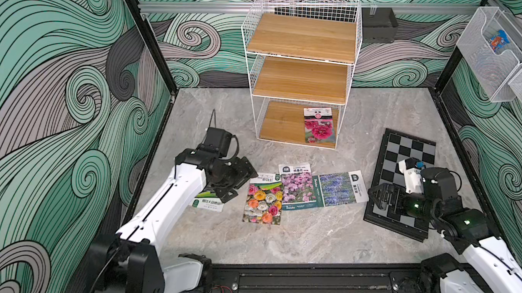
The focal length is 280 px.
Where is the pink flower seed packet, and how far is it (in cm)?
(301, 189), 93.1 cm
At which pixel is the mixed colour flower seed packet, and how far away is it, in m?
(263, 205), 0.895 m
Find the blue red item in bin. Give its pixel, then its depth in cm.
(497, 42), 85.3 cm
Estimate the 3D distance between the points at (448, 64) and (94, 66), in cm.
127.1
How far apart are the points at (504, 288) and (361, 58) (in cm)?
87.6
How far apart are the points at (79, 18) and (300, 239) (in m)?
0.864
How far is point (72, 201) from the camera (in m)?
0.714
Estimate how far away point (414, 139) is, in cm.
101.8
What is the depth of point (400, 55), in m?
1.147
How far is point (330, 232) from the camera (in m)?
0.848
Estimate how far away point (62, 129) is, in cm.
68.2
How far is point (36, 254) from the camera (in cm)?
60.9
